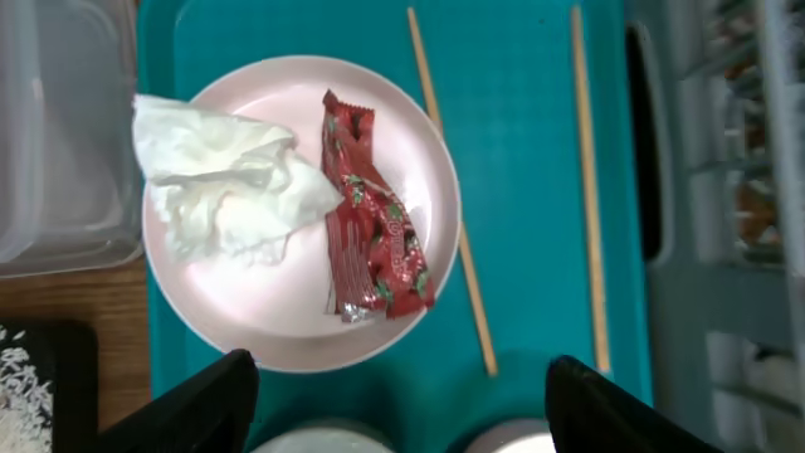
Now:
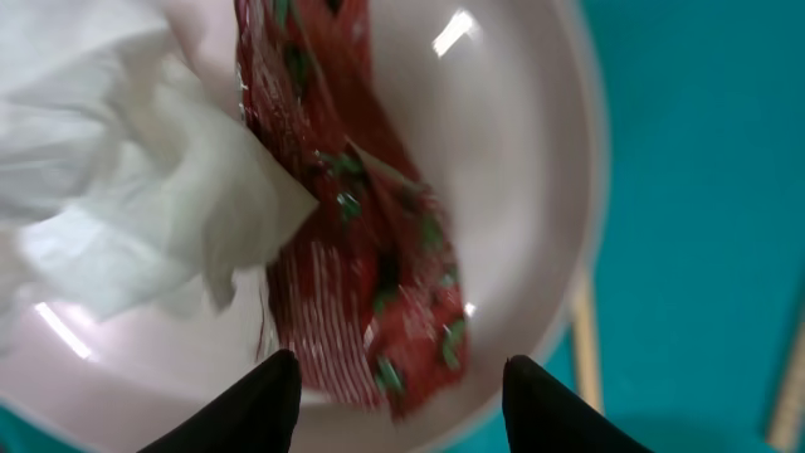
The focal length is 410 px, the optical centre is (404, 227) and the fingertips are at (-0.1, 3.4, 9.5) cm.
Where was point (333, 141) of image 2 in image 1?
[349, 170]
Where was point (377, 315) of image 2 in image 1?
[373, 250]
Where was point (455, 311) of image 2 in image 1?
[421, 265]
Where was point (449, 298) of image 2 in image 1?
[416, 257]
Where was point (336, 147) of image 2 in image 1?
[350, 172]
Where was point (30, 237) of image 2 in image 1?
[221, 214]
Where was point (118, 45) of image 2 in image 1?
[281, 140]
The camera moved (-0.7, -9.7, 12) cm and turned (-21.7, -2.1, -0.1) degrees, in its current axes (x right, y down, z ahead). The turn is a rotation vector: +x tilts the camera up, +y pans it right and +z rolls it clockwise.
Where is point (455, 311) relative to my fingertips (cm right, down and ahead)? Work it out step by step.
Same point in image 1: (421, 265)
Lens distortion: small
With the camera's turn undone = (421, 265) rotated by (21.7, 2.1, 0.1) degrees = (437, 106)
Shift in y = 106 - 311 = -205 px
Pixels from centre = 106 - 227 = -121 px
Depth = (focal length * move down - pixels from centre * move ahead) / shift = (410 * (-9.7) - (-121) * 12) / (-205) = (-3977 - (-1452)) / (-205) = -2525 / (-205) = 12.3 cm
Right of the camera = (x - centre x) * depth / focal length = (455 - 404) * 12.3 / 410 = 1.5 cm
Down from the camera = (y - centre y) * depth / focal length = (311 - 227) * 12.3 / 410 = 2.5 cm
From the fingertips = (right, down, depth) - fingertips = (1.5, 2.5, 12.3) - (-0.1, 3.4, 9.5) = (1.6, -0.9, 2.8) cm
Between the fingers? no
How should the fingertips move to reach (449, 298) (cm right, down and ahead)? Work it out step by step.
Same point in image 1: (416, 257)
Lens distortion: small
With the camera's turn undone = (416, 257) rotated by (21.7, 2.1, 0.1) degrees = (432, 98)
Shift in y = 98 - 298 = -200 px
Pixels from centre = 98 - 227 = -129 px
Depth = (focal length * move down - pixels from centre * move ahead) / shift = (410 * (-9.7) - (-129) * 12) / (-200) = (-3977 - (-1548)) / (-200) = -2429 / (-200) = 12.1 cm
Right of the camera = (x - centre x) * depth / focal length = (449 - 404) * 12.1 / 410 = 1.3 cm
Down from the camera = (y - centre y) * depth / focal length = (298 - 227) * 12.1 / 410 = 2.1 cm
From the fingertips = (right, down, depth) - fingertips = (1.3, 2.1, 12.1) - (-0.1, 3.4, 9.5) = (1.4, -1.3, 2.6) cm
Between the fingers? no
